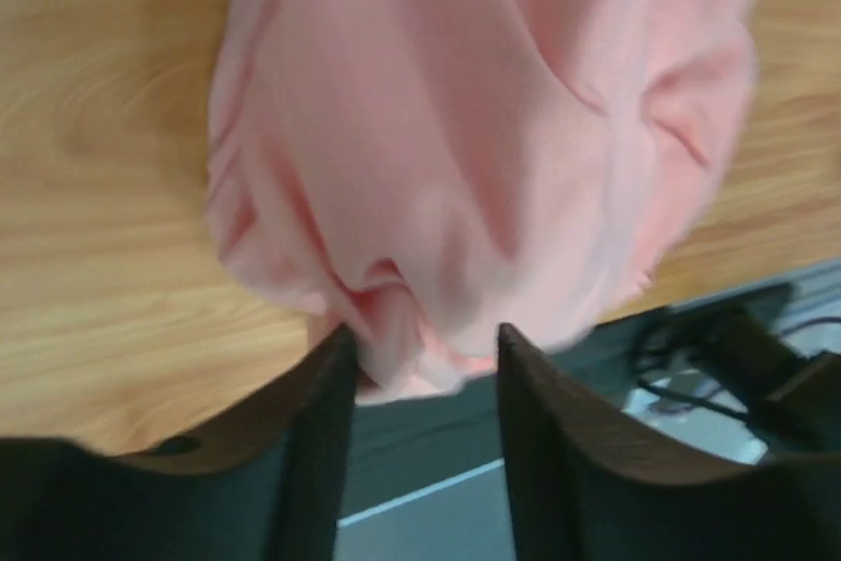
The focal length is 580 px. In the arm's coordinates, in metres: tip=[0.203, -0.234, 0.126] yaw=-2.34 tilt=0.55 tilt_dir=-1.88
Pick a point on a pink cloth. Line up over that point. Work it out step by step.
Pink cloth: pixel (478, 101)
Spot straight below the gripper: (288, 155)
Gap right in the image ≈ 0.034 m
Gap up in the image ≈ 0.044 m
Image right, in the arm's axes = (cos(yaw), sin(yaw)) = (cos(-2.34), sin(-2.34)) = (-0.696, -0.718)
Image up, in the arm's axes = (-sin(yaw), cos(yaw)) = (0.718, -0.696)
Move = gap right * image right + gap up * image up = 0.034 * (-0.696, -0.718) + 0.044 * (0.718, -0.696) = (0.008, -0.055) m
New position = tip + move = (0.203, -0.234) + (0.008, -0.055) = (0.211, -0.289) m
Distance to move = sqrt(0.008^2 + (-0.055)^2) = 0.056 m
Lined up already (within 0.02 m)? 0.056 >= 0.02, so no
